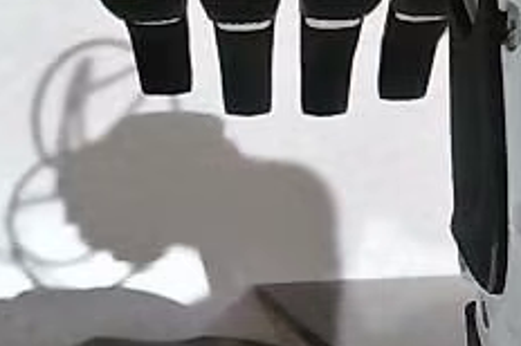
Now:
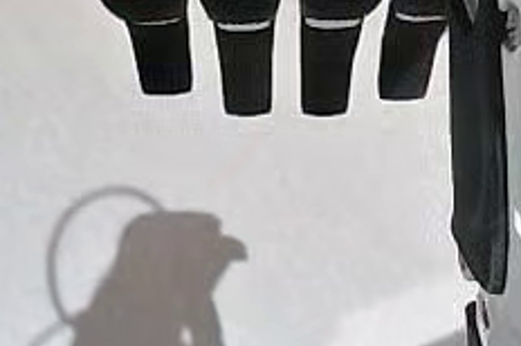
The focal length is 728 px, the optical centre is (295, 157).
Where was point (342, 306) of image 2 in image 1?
[402, 204]
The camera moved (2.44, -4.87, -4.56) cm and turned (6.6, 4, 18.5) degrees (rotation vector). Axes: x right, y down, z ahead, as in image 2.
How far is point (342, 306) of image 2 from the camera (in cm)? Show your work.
Same point in image 1: (402, 204)
Lens distortion: small
Corrected for the turn = (402, 204) rotated by (-6.6, -4, -18.5) degrees = (375, 258)
Disparity in y = 258 - 306 = -48 px
Pixels from centre = 258 - 157 = 101 px
Depth = (focal length * move down - pixels from centre * move ahead) / disparity = (728 * (-4.87) - 101 * (-4.56)) / (-48) = (-3545.36 - (-460.56)) / (-48) = -3084.8 / (-48) = 64.3 cm
